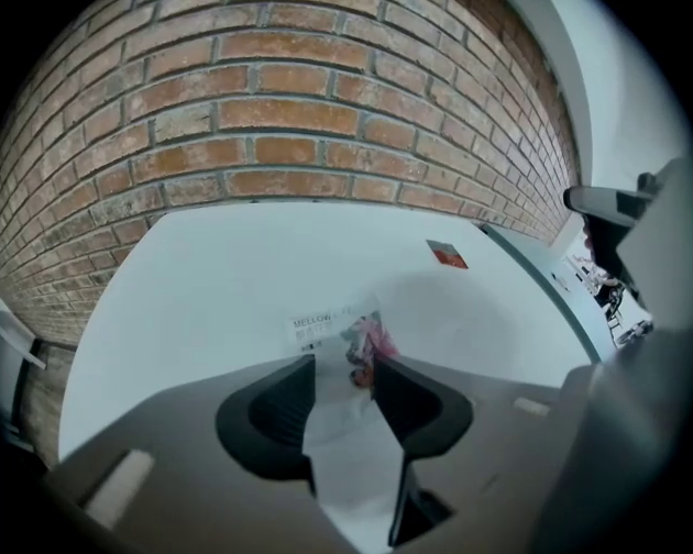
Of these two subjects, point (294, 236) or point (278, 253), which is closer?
point (278, 253)

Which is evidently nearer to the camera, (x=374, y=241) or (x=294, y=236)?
(x=294, y=236)

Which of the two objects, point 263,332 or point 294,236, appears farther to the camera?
point 294,236

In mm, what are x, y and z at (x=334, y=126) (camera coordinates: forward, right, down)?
(222, -19, -253)

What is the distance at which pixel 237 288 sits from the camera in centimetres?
13.9

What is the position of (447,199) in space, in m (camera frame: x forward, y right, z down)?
(0.395, 0.279, -0.216)

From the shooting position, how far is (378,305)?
157 millimetres

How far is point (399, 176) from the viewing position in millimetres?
319

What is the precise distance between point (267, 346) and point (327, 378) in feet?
0.165

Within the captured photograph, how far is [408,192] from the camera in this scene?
0.353m

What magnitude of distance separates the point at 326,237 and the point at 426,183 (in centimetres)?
30.4

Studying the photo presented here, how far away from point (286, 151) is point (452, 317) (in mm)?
341

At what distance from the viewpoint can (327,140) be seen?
23.5 centimetres

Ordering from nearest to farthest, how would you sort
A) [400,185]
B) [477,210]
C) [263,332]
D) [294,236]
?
[263,332] < [294,236] < [400,185] < [477,210]

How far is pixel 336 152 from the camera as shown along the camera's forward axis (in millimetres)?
254

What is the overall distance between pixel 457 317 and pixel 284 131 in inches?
14.12

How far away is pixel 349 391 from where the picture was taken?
11.1 centimetres

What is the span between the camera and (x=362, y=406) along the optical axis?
96 millimetres

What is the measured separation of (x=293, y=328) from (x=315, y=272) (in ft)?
0.222

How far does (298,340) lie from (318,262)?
0.094 m

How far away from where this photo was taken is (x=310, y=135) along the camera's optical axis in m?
0.223

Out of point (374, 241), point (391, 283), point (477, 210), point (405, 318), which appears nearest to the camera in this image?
point (405, 318)

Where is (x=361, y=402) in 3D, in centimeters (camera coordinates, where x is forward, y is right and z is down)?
(10.1, 1.1, 9.0)
